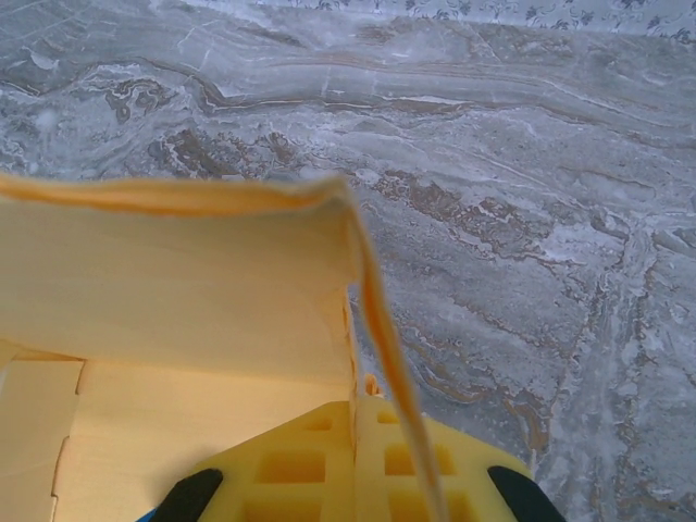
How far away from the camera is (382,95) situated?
34.0cm

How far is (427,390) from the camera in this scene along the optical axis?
23.1cm

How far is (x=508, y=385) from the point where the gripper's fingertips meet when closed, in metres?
0.17

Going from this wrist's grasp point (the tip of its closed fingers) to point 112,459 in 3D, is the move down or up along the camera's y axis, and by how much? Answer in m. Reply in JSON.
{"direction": "down", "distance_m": 0.055}

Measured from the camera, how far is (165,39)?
0.37m

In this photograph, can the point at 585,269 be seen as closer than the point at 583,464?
No

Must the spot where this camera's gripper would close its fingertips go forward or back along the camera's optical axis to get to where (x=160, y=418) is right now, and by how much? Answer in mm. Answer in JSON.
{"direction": "forward", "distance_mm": 101}

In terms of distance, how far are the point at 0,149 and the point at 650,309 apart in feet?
1.49

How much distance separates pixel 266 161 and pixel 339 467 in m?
0.27

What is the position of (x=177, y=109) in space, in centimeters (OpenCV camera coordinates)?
(-13.3, -11.8, 32.7)

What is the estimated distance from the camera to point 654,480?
0.21 metres

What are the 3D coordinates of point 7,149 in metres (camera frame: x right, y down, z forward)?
(-0.248, -0.081, 0.305)

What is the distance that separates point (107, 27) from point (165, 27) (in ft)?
0.17

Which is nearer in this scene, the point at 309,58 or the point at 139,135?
the point at 139,135

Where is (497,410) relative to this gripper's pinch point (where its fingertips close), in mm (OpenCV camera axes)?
(78, 45, 134)

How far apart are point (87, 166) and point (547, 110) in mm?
349

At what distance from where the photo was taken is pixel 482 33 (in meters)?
0.38

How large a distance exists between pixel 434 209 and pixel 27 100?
1.066 ft

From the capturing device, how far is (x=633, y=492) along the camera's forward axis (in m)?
0.21

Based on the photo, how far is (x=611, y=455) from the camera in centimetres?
21.7

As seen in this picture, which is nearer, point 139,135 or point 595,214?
point 595,214

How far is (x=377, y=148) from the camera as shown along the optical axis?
1.025 ft

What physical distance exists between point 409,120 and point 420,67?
63mm

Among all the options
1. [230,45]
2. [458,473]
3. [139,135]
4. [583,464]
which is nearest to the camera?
[458,473]

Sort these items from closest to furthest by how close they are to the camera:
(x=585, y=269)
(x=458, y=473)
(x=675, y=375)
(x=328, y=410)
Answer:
(x=458, y=473)
(x=328, y=410)
(x=675, y=375)
(x=585, y=269)

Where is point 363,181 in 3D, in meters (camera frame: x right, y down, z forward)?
(0.010, -0.056, 0.298)

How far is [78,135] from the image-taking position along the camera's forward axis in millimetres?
313
